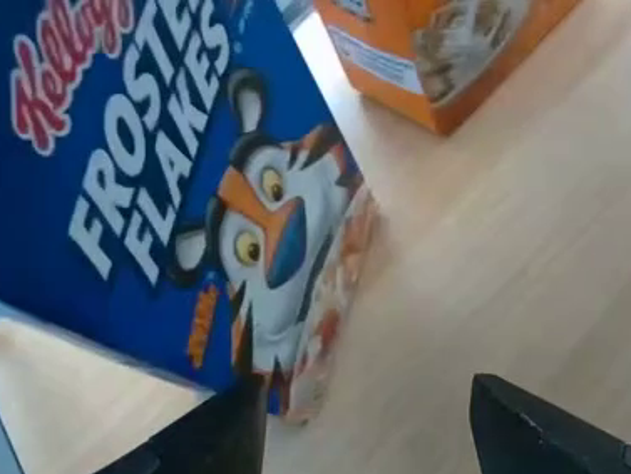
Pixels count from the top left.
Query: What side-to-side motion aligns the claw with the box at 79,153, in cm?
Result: Around 4.4 cm left.
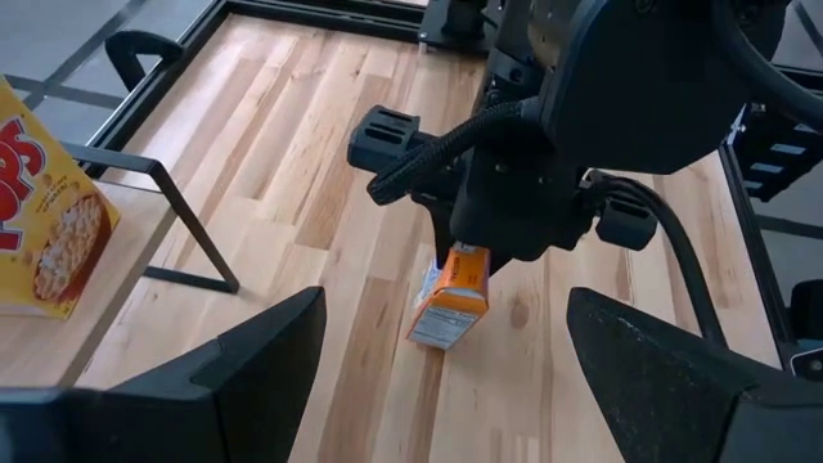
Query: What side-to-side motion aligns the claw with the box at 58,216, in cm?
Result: Around 19.6 cm left.
